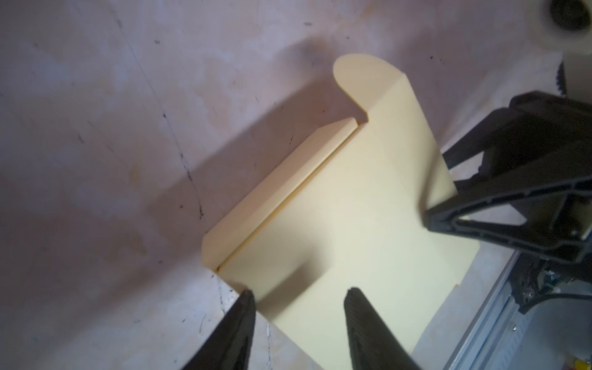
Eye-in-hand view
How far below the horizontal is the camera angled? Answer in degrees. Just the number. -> 65
